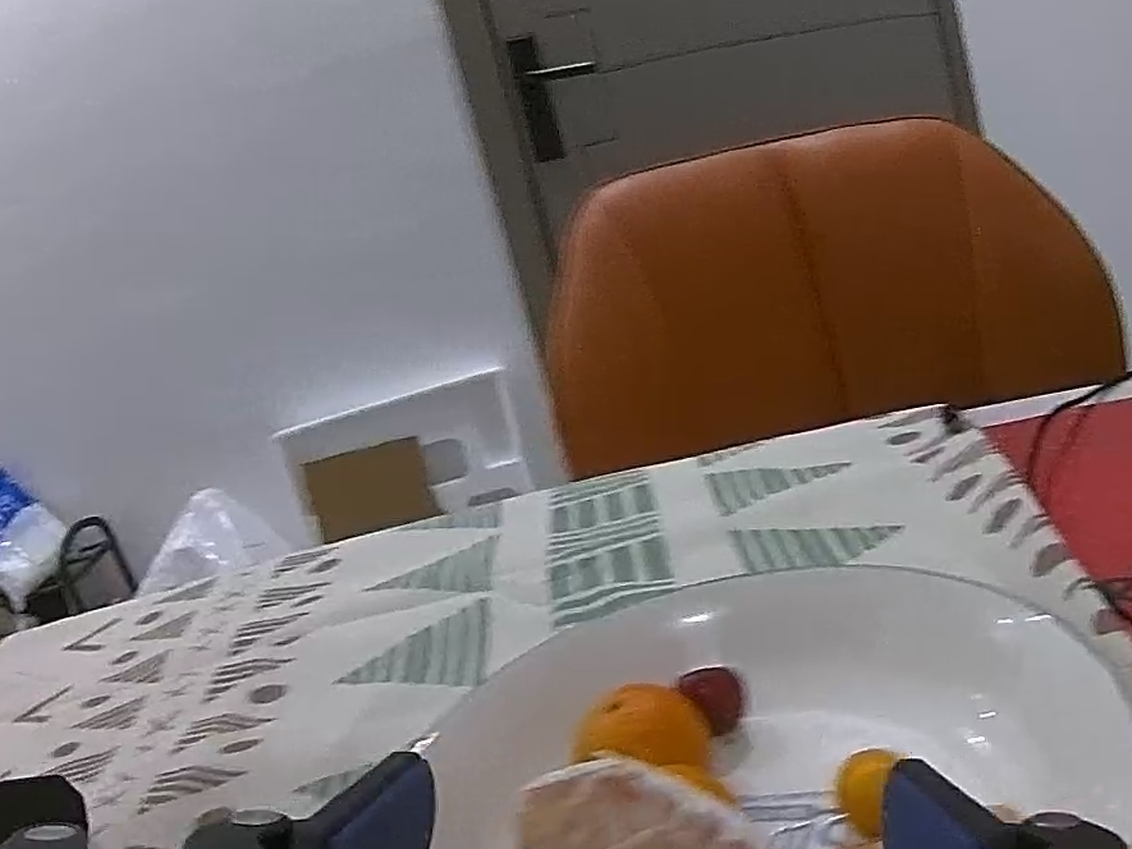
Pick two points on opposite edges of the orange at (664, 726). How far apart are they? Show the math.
Real size ≈ 3.7 cm
Edges: (583, 720), (709, 730)
Apparent size = √((709 - 583)² + (730 - 720)²) = 126 px
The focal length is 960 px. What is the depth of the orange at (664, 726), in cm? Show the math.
Distance = focal length · real size / apparent size = 960 · 3.7 / 126 = 28.2 cm
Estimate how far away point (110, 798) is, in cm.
35.4
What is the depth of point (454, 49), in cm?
151.2
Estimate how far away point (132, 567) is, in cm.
188.1
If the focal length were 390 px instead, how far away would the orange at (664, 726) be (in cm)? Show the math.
Distance = focal length · real size / apparent size = 390 · 3.7 / 126 = 11.5 cm
